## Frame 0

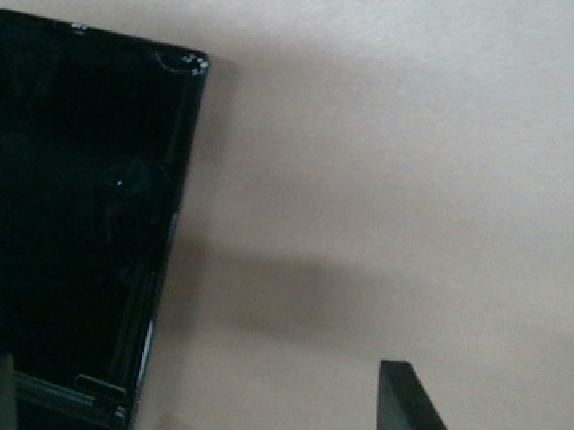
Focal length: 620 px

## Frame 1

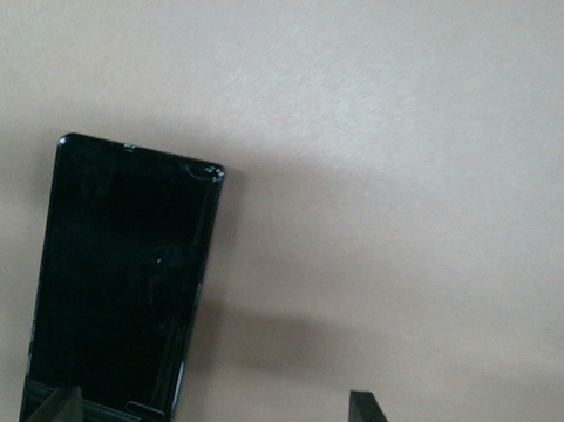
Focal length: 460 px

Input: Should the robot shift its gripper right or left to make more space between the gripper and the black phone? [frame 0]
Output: Right.
